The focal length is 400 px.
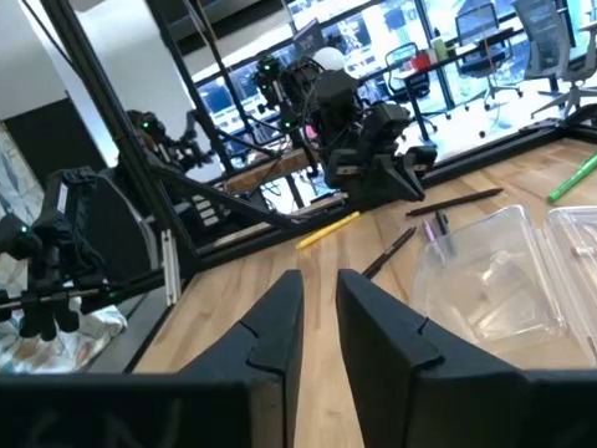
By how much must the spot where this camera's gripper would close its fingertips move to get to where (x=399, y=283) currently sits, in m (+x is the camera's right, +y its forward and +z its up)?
(0.109, 0.364, -0.050)

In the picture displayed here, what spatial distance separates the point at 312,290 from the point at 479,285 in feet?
0.692

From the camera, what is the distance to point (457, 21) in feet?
11.285

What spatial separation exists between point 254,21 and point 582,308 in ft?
12.145

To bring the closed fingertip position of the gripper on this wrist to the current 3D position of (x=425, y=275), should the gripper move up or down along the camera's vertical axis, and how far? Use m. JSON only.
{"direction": "down", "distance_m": 0.040}

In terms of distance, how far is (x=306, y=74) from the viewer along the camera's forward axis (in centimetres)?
74.9

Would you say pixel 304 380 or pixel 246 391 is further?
pixel 304 380

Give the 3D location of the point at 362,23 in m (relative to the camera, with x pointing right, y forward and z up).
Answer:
(0.548, 3.495, 1.725)

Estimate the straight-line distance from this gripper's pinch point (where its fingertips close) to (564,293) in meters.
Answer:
0.334

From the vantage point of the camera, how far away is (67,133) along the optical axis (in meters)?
2.633

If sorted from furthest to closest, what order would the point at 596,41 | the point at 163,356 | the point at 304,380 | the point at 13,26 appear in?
1. the point at 596,41
2. the point at 13,26
3. the point at 163,356
4. the point at 304,380

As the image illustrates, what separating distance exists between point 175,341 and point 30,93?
2.869 m

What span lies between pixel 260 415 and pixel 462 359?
40 millimetres

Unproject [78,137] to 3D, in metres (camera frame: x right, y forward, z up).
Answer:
(-1.448, 2.639, 0.570)

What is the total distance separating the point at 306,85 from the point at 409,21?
323.7 centimetres

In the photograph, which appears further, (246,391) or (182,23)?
(182,23)

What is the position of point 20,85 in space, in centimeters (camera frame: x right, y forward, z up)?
(-186.6, 266.5, 93.1)

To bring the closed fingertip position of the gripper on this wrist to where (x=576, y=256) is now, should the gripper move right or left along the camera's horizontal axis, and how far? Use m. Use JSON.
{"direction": "right", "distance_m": 0.258}

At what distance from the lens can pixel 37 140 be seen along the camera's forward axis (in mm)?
2652

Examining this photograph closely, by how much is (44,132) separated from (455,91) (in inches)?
128.81

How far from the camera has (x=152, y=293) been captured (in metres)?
0.787

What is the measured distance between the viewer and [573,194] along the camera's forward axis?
500 millimetres

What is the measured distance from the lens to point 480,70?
11.539ft

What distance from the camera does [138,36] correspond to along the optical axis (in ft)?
7.605

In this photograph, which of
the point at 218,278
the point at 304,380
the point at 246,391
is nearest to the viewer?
the point at 246,391

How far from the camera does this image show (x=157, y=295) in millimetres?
769

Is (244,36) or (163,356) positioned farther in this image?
(244,36)
